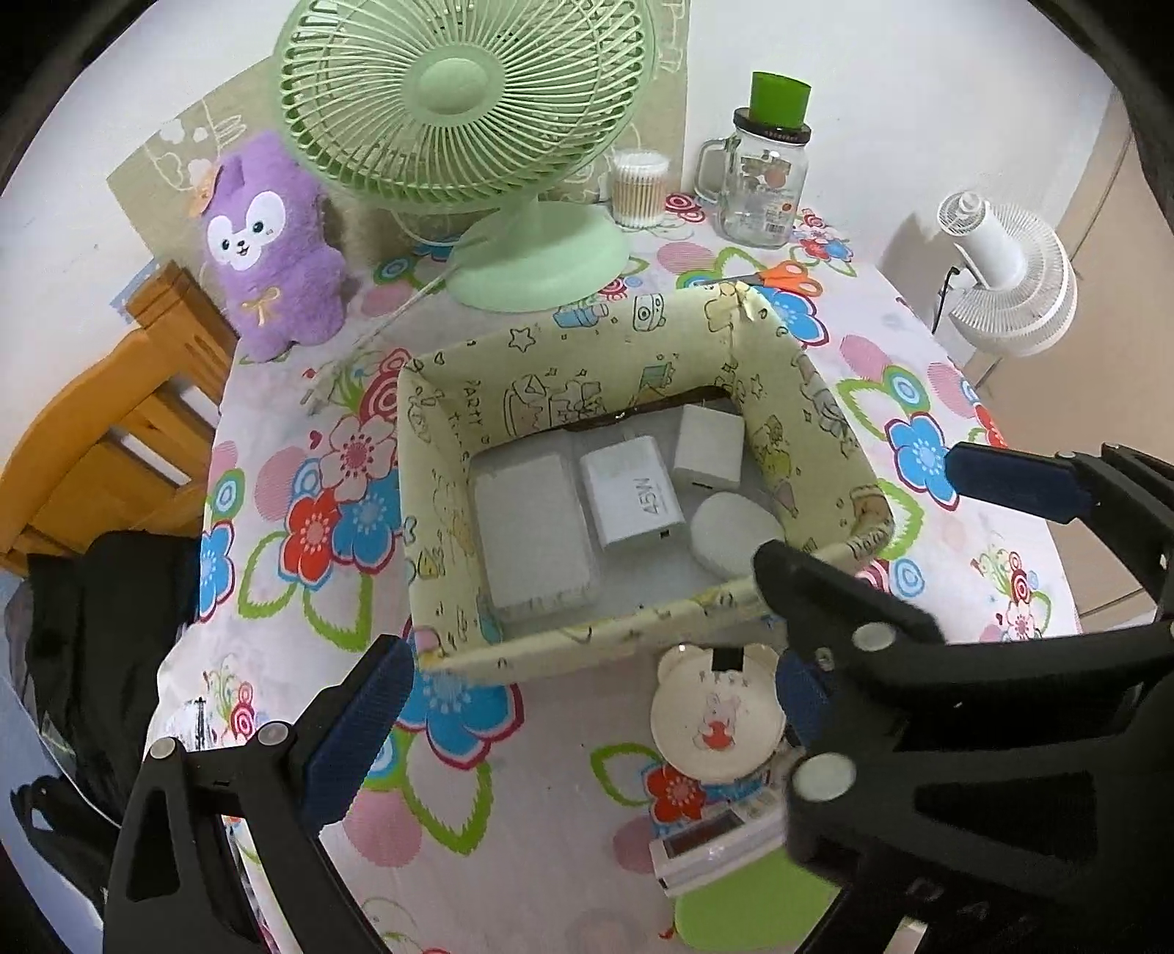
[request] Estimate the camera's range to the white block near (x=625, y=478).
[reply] 24.2 cm
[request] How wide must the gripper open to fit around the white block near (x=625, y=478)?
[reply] 4.5 cm
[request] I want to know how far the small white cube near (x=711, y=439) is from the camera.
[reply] 25.1 cm
